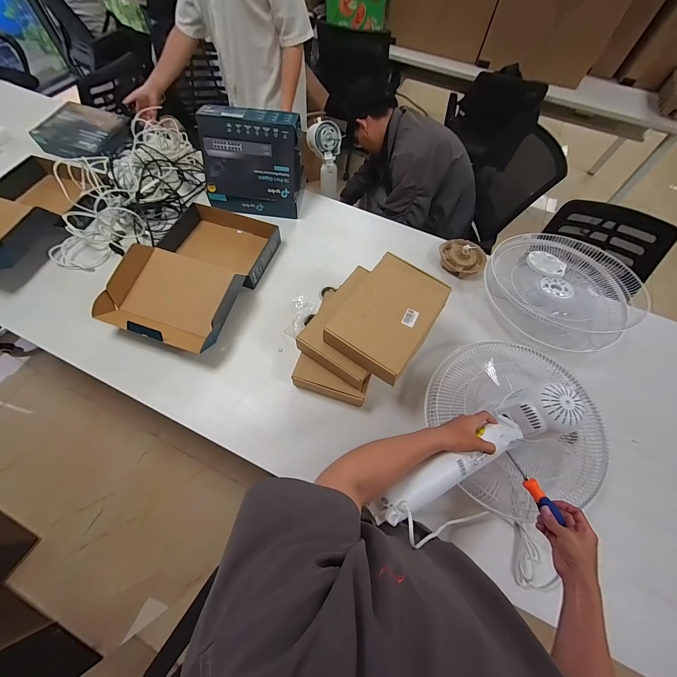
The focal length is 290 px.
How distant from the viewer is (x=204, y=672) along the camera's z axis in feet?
0.550

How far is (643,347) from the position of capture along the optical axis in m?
0.838

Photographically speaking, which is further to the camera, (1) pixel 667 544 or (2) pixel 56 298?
(2) pixel 56 298

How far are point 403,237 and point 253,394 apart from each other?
0.769 metres

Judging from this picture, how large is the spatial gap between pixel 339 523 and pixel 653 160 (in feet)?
8.482

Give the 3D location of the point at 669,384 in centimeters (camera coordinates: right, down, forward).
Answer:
(91.6, 12.8, 79.9)

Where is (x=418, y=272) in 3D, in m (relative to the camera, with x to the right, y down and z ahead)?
(0.210, -0.173, 0.757)

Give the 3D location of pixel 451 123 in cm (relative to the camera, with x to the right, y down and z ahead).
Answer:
(72.1, -137.2, 184.4)

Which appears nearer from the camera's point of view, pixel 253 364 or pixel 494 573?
pixel 494 573

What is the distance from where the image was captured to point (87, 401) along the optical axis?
1.486 m

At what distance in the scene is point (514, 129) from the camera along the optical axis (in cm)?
158.0

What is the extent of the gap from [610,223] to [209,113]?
1.431 metres

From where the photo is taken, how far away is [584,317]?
0.933m

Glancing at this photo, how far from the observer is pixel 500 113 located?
152.5cm

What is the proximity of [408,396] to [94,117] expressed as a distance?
1.650 m

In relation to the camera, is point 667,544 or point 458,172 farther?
point 458,172

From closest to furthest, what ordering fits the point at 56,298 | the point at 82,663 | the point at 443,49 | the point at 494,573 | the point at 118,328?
the point at 494,573
the point at 118,328
the point at 56,298
the point at 82,663
the point at 443,49

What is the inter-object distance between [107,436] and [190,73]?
1.897 meters

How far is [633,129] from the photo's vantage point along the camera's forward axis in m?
1.680

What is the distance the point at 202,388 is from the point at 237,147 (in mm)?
793

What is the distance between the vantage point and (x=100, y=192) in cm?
100.7

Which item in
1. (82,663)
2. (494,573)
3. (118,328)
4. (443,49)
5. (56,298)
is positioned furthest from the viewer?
(443,49)

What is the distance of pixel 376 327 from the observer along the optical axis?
2.308 ft
